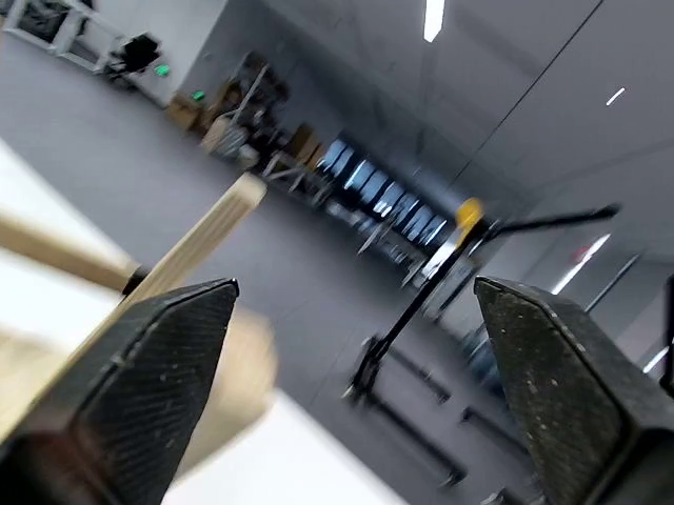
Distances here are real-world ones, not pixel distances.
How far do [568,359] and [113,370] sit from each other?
80mm

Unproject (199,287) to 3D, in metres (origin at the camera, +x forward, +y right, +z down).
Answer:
(0.082, -0.039, 0.005)

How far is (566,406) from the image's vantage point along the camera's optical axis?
61 millimetres

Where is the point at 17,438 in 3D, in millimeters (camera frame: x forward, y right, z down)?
(40, -43, 22)

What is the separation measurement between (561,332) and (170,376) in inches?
3.12

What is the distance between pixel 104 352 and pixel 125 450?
0.056 ft

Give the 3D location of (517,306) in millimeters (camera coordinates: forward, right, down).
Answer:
(77, 40, 9)

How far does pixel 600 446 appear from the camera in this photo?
5.2 cm

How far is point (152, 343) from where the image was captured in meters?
0.061

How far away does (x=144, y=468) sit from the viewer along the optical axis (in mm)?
59

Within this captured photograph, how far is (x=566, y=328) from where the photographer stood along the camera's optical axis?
63mm

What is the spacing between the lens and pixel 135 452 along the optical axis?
0.185 ft

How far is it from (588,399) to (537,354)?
0.014 m

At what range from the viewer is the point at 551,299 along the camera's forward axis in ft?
0.234

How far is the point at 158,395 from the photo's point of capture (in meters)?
0.063

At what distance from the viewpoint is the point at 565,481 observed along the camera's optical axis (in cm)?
6.0
